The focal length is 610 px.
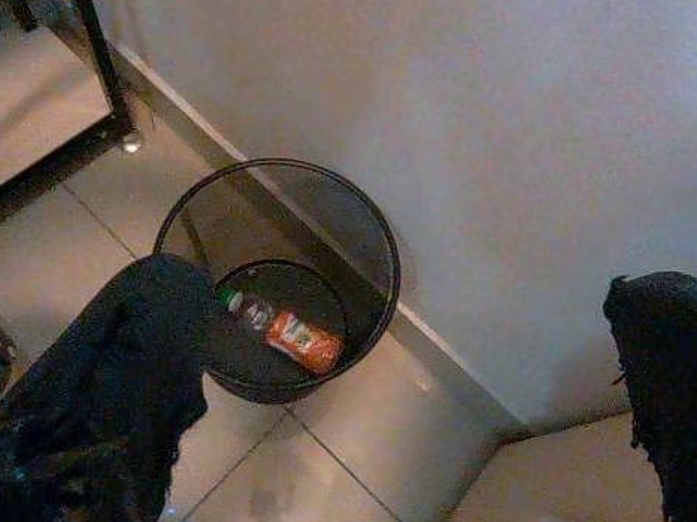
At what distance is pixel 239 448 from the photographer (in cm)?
82.1

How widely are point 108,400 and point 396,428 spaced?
810mm

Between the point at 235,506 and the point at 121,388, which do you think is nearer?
the point at 121,388

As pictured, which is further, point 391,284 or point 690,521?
point 391,284

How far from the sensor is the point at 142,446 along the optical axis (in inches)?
2.87

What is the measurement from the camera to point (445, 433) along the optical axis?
2.782ft

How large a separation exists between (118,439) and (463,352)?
75.0 centimetres

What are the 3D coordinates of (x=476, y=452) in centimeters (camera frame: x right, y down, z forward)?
(18.1, 26.8, 84.4)

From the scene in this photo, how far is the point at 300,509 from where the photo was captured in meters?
0.80

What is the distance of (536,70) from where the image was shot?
1.286 ft

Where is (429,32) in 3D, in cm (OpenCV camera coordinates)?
(6.1, -17.1, 43.9)

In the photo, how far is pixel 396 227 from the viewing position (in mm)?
684

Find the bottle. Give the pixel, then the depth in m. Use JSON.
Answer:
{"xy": [290, 333], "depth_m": 0.797}

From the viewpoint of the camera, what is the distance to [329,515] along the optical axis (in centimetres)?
80.0

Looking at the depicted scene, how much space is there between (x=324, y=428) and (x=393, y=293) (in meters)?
0.28

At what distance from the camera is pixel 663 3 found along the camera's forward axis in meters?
0.30

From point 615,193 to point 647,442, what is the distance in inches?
14.10
